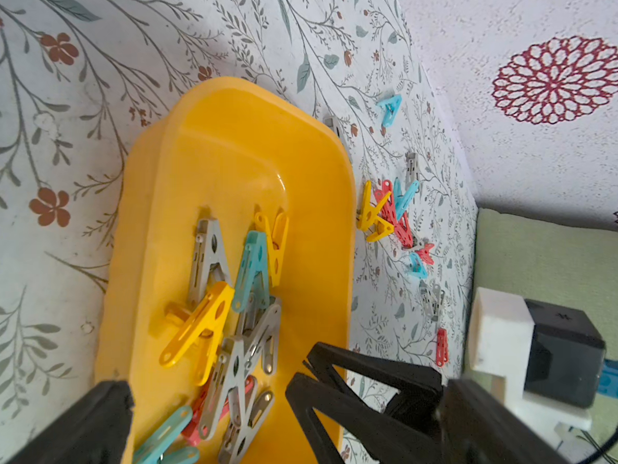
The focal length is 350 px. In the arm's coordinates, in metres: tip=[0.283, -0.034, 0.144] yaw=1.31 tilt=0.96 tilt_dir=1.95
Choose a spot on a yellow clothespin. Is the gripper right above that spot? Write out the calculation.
Yellow clothespin: at (207, 319)
Going straight down, the gripper lands at: (105, 314)
Error right in the image ~ 0.054 m
Error up in the image ~ -0.012 m
Image right, in the arm's axes = (cos(yaw), sin(yaw)) = (cos(1.31), sin(1.31)) = (0.258, 0.966)
Image up, in the arm's axes = (-sin(yaw), cos(yaw)) = (-0.966, 0.258)
Move = error right * image right + error up * image up = 0.054 * (0.258, 0.966) + (-0.012) * (-0.966, 0.258) = (0.026, 0.049) m
Goal = tip + move = (0.283, -0.034) + (0.026, 0.049) = (0.309, 0.015) m
Length of the move = sqrt(0.026**2 + 0.049**2) = 0.055 m
Lined up (within 0.02 m)? 0.055 >= 0.02, so no
